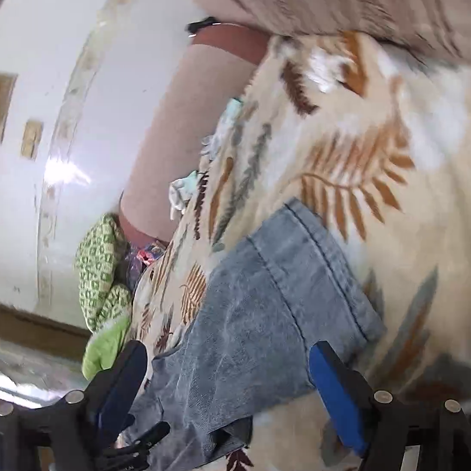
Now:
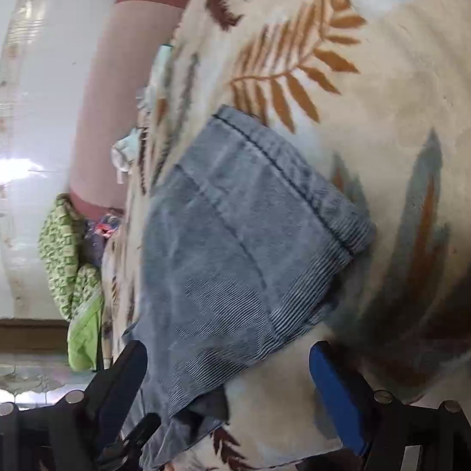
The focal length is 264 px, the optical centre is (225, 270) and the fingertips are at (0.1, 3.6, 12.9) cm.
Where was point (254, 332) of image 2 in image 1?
[291, 380]
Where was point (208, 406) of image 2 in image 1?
[237, 429]
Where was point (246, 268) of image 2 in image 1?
[295, 334]
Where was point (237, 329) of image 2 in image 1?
[277, 376]
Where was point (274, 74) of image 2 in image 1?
[339, 185]
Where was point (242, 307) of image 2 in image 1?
[284, 361]
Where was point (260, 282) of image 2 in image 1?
[303, 346]
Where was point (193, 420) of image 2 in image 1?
[218, 441]
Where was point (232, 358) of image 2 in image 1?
[269, 396]
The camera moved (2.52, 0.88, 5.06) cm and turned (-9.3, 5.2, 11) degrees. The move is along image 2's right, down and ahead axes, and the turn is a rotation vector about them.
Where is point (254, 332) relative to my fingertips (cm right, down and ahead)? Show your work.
In image 1: (291, 380)
Lens distortion: too large to triangulate
Depth by eye ≈ 13.7 cm
Right of the camera = (x - centre x) · depth / focal length = (254 - 225) · 13.7 / 264 = 1.5 cm
Down from the camera = (y - centre y) · depth / focal length = (332 - 270) · 13.7 / 264 = 3.2 cm
Offset = (right, down, depth) - fingertips = (1.5, 3.2, 13.7) - (0.1, 3.6, 12.9) = (1.4, -0.4, 0.8) cm
Is that point where the fingertips would close? maybe
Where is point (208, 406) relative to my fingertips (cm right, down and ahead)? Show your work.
In image 1: (237, 429)
Lens distortion: too large to triangulate
Depth by eye ≈ 17.8 cm
Right of the camera ≈ -1.3 cm
Down from the camera ≈ 10.1 cm
Offset = (right, down, depth) - fingertips = (-1.3, 10.1, 17.8) - (0.1, 3.6, 12.9) = (-1.4, 6.5, 4.9) cm
Is that point where the fingertips would close? no
